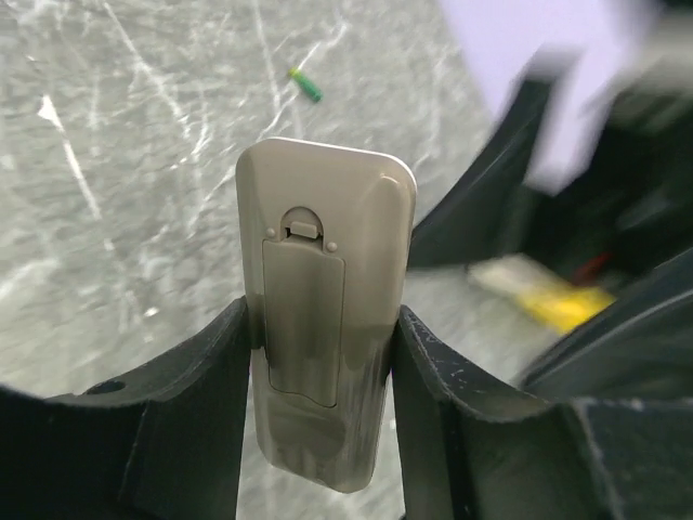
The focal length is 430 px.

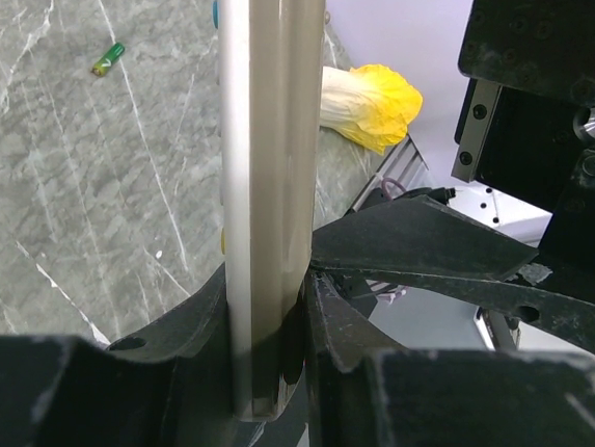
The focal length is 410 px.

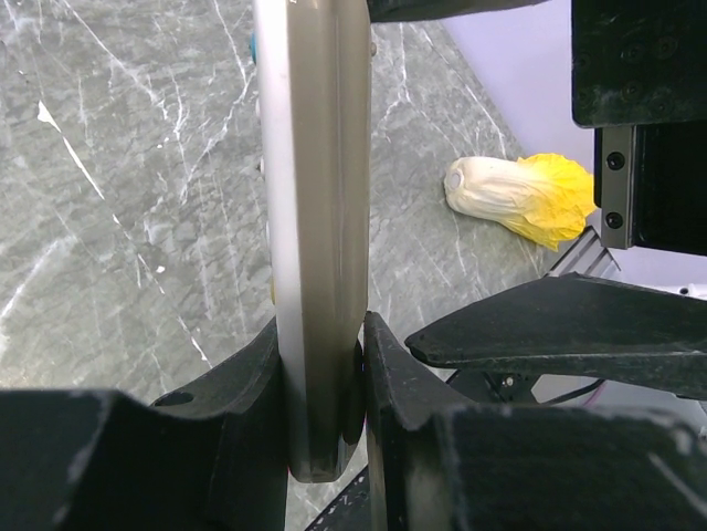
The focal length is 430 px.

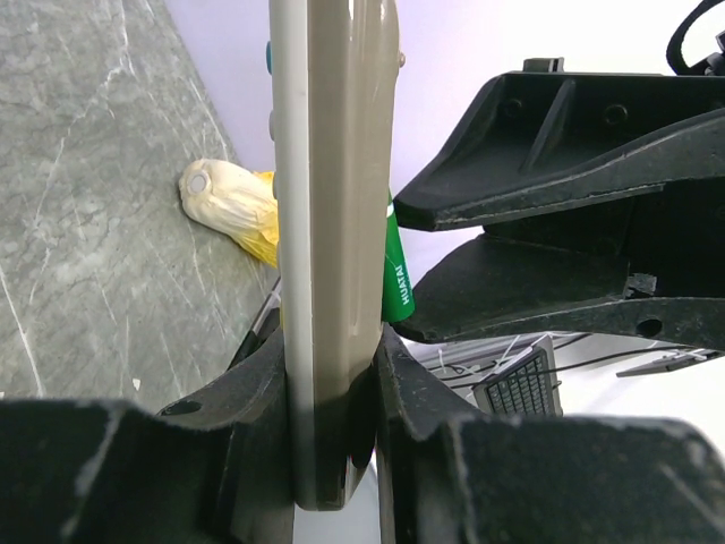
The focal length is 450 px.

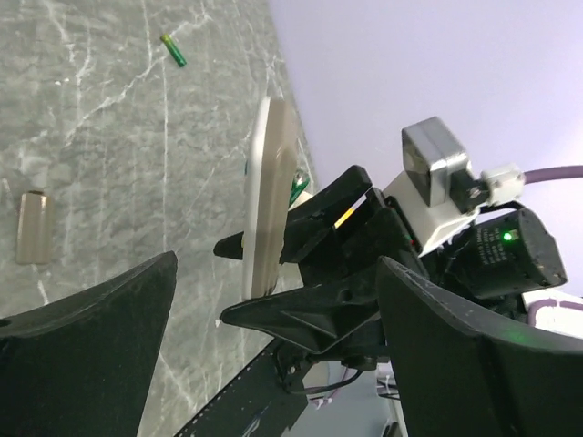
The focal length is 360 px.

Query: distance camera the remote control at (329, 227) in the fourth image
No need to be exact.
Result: 79 millimeters
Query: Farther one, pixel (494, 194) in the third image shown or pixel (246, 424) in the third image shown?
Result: Pixel (494, 194) in the third image shown
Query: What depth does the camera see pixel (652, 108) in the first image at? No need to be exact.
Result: 173 millimeters
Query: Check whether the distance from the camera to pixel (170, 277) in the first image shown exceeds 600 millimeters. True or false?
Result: False
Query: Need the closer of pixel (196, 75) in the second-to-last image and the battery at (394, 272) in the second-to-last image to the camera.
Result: The battery at (394, 272) in the second-to-last image
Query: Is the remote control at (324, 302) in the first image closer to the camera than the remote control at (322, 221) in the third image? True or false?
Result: False
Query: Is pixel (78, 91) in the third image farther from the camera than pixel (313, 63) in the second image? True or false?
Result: True
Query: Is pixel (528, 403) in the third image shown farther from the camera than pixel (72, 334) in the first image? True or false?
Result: True
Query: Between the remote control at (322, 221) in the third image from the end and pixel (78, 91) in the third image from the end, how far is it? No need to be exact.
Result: 410 millimeters
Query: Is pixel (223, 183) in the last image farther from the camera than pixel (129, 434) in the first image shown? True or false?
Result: True
